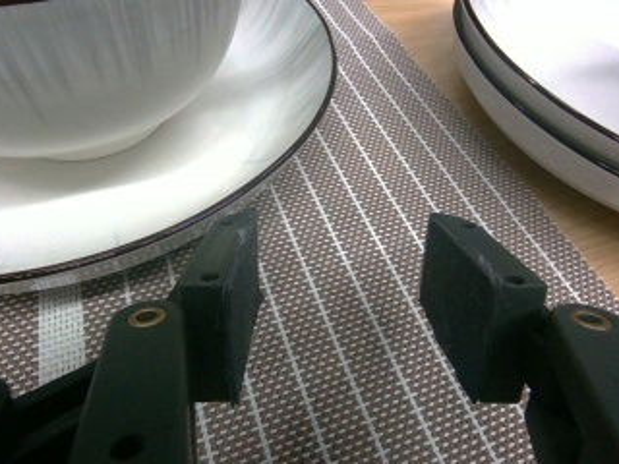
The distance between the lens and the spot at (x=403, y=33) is 0.214 m.
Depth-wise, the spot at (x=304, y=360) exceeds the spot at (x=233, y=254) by 0.035 m.
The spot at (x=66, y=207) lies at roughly 0.124 m from the camera.
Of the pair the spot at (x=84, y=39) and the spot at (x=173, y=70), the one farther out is the spot at (x=173, y=70).
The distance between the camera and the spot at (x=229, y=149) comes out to 0.144 m.
